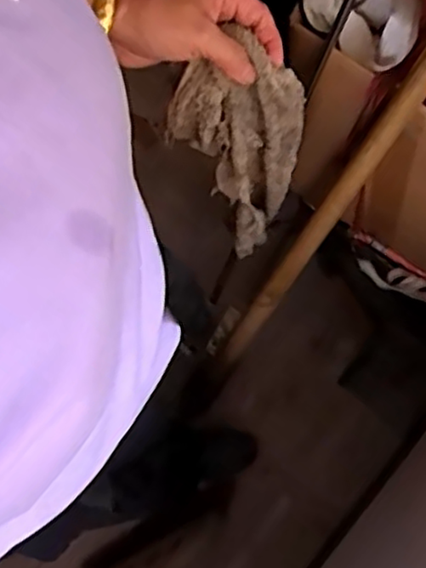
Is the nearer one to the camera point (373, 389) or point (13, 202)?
point (13, 202)

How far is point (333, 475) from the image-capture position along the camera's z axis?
1272 mm

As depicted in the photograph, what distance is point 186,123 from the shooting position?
561 mm

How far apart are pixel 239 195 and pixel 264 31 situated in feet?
0.675

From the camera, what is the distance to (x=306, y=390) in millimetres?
1309

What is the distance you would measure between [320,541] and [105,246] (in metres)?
1.135

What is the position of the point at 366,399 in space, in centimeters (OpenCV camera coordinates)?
(29.6, 22.2, 125.5)

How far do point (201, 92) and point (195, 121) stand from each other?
42 millimetres

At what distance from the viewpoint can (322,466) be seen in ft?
4.213

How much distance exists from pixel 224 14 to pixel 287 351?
0.911 meters

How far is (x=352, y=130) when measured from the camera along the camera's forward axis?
77.8 cm

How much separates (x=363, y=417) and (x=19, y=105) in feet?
3.662

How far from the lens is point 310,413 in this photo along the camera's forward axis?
4.278 feet

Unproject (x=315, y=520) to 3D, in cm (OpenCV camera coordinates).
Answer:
(20.1, 46.0, 127.4)

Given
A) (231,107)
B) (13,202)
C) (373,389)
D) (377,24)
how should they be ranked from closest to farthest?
1. (13,202)
2. (231,107)
3. (377,24)
4. (373,389)

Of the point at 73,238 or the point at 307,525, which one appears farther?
the point at 307,525

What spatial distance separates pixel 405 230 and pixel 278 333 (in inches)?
20.17

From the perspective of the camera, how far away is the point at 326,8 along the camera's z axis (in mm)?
693

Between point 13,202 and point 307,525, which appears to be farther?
point 307,525

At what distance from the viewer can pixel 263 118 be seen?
557 millimetres

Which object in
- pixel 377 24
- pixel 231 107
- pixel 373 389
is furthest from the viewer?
pixel 373 389

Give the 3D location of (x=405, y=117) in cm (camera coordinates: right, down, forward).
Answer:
(18.8, -16.2, 63.1)

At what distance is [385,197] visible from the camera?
0.817 meters
